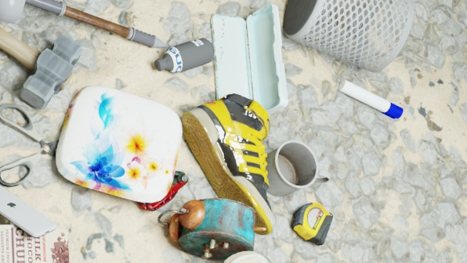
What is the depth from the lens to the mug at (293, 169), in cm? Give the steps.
Opposite edges: (267, 177), (328, 177)
Actual span across the line of sight ≈ 10.4 cm
Span in the image = 328 − 267 = 61 px
Focal length ≈ 720 px
Distance = focal length × actual span ÷ span in the image = 720 × 10.4 ÷ 61 = 122.8 cm
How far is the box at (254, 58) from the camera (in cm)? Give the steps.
Opposite edges: (265, 5), (275, 111)
Actual span across the line of sight ≈ 18.6 cm
Span in the image = √((275 − 265)² + (111 − 5)²) = 106 px
Distance = focal length × actual span ÷ span in the image = 720 × 18.6 ÷ 106 = 126.3 cm
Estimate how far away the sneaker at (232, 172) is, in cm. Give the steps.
Opposite edges: (249, 98), (255, 232)
Actual span across the line of sight ≈ 22.1 cm
Span in the image = √((255 − 249)² + (232 − 98)²) = 134 px
Distance = focal length × actual span ÷ span in the image = 720 × 22.1 ÷ 134 = 118.7 cm
